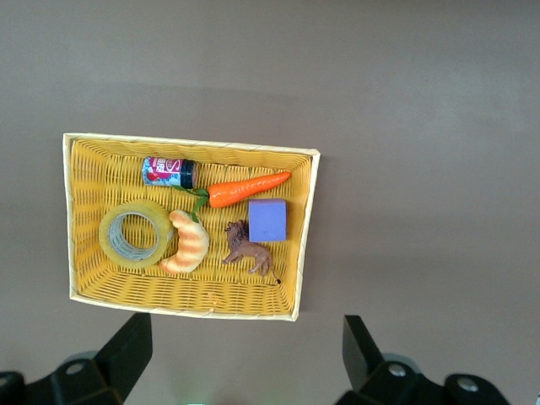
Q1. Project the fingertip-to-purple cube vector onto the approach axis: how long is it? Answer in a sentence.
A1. That'd be 0.362 meters.

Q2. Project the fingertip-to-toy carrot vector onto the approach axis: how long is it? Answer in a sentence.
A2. That'd be 0.382 meters.

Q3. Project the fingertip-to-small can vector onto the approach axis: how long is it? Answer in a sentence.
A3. That'd be 0.363 meters.

